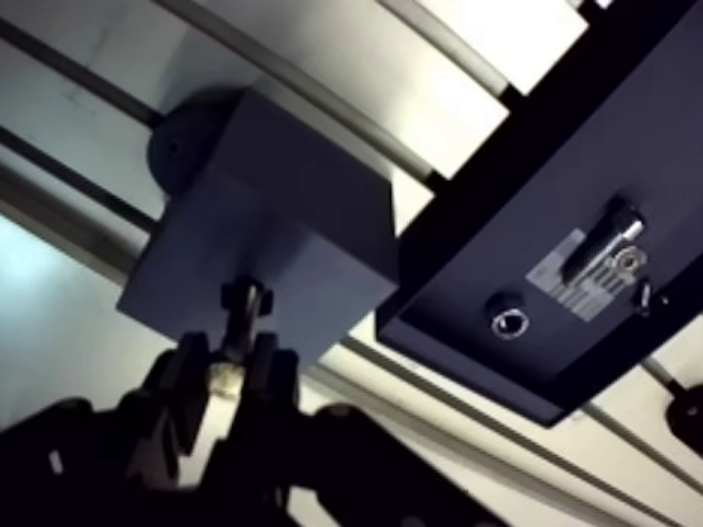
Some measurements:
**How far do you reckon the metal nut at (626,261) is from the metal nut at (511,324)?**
They're about 2.6 inches apart.

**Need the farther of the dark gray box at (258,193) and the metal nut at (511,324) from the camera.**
Farther: the metal nut

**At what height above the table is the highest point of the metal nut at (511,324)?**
It reaches 0.7 inches.

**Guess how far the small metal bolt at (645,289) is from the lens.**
Close to 10.2 inches.

